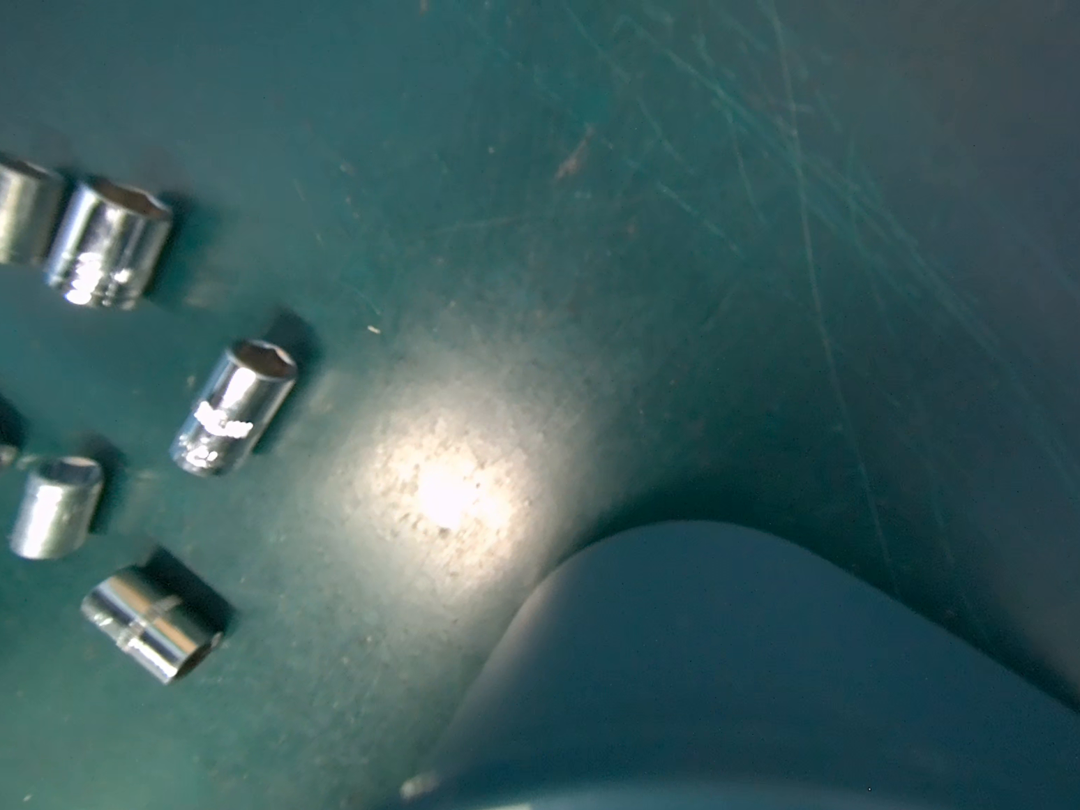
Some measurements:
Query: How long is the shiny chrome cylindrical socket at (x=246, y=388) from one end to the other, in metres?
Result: About 0.032 metres.
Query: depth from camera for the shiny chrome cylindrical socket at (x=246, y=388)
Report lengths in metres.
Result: About 0.091 metres.
